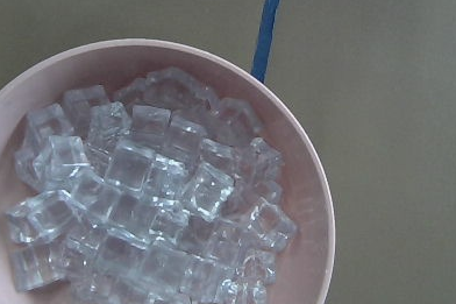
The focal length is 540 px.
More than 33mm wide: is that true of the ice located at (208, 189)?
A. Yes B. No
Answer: B.
